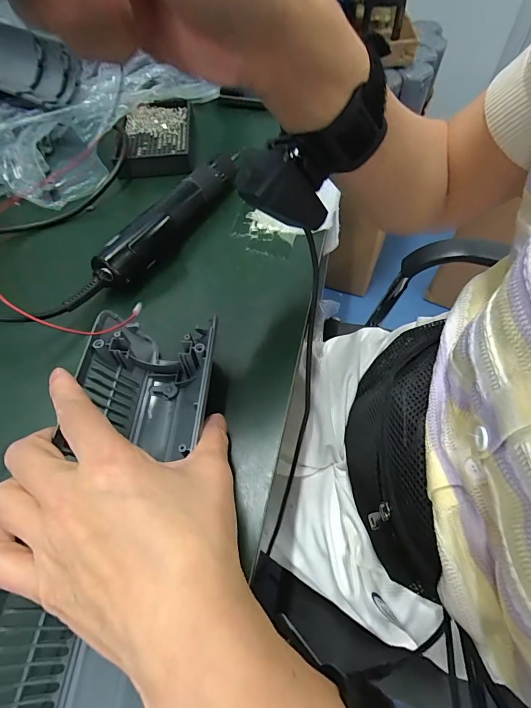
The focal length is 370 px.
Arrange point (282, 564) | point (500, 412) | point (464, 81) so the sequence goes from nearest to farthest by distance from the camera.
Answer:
1. point (500, 412)
2. point (282, 564)
3. point (464, 81)

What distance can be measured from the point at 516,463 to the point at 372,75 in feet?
0.72

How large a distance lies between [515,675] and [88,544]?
0.960ft

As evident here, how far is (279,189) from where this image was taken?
0.729ft

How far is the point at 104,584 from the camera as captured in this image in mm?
150

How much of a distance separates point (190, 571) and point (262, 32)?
21.5cm

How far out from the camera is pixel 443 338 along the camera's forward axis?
31.7 cm

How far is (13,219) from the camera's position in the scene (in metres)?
0.43

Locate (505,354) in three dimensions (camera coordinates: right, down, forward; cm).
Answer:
(13.1, 0.0, 20.2)

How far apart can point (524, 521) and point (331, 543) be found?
9.43 inches

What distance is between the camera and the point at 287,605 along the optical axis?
0.46 m

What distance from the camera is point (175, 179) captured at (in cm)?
45.7

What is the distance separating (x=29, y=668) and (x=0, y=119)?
0.59m

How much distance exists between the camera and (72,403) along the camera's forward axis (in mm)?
201

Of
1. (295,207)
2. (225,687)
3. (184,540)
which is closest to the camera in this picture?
(225,687)

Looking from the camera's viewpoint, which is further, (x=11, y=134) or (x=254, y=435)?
(x=11, y=134)

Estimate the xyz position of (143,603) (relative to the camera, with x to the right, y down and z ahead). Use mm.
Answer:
(-45, 92, 138)

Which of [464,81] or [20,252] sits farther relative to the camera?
[464,81]

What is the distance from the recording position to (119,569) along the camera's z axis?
148mm

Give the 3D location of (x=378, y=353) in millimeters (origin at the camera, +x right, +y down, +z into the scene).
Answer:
(130, 0, 428)

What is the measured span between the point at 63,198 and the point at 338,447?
42.5cm

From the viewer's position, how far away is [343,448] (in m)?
0.41

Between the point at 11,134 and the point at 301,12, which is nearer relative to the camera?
the point at 301,12
